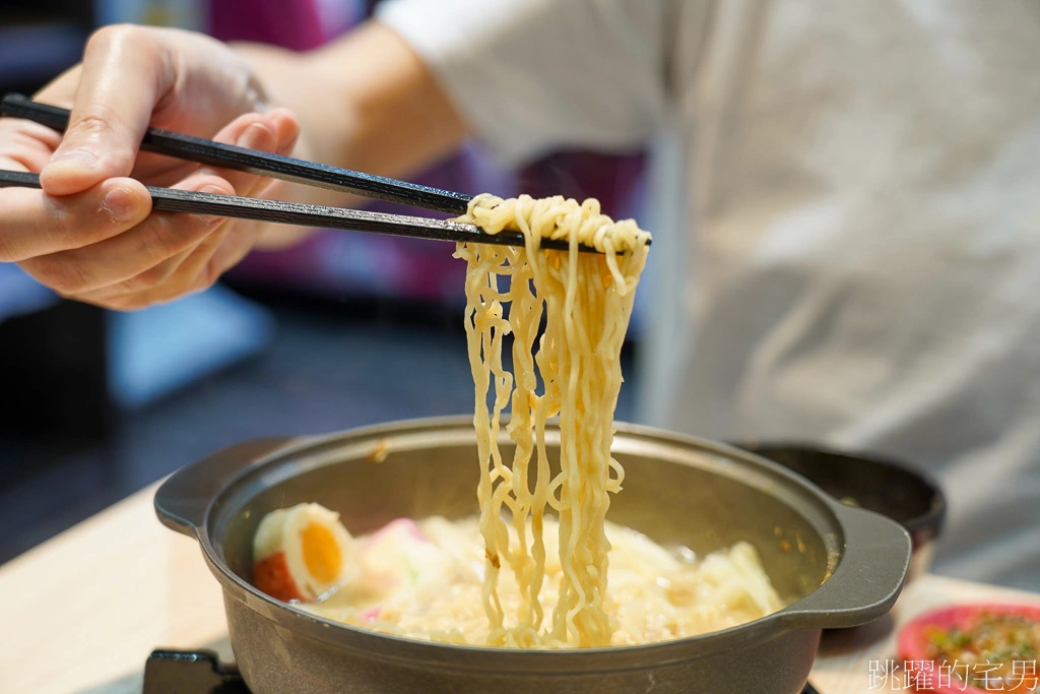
Between the surface at [354, 88] and the boiled egg half, the lens is nearest to the boiled egg half.
Between the pot rim and the pot handle located at [207, 483], the lens is nearest to the pot rim.
Between the cooked ramen noodle located at [522, 487] and the surface at [808, 17], the lens is nearest to the cooked ramen noodle located at [522, 487].
Between the surface at [189, 74] and the surface at [883, 357], the lens is nearest to the surface at [189, 74].
The distance from the surface at [189, 74] to the pot rim located at [546, 659] is 10.7 inches.
